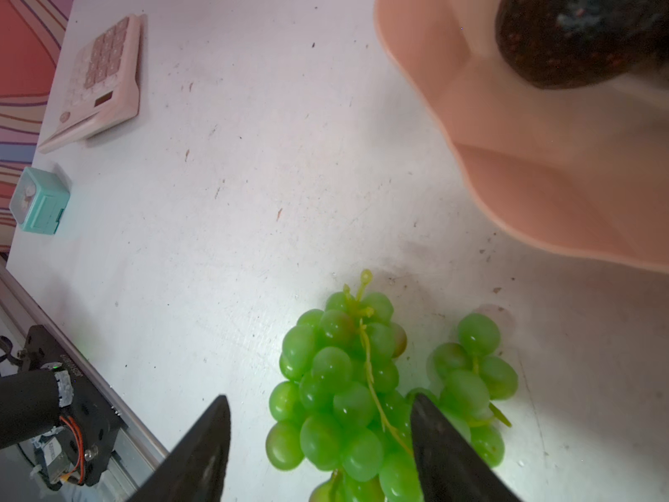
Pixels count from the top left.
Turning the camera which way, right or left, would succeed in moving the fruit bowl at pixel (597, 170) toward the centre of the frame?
right
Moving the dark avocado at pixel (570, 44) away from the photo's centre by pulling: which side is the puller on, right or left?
right
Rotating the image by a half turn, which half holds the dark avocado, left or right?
left
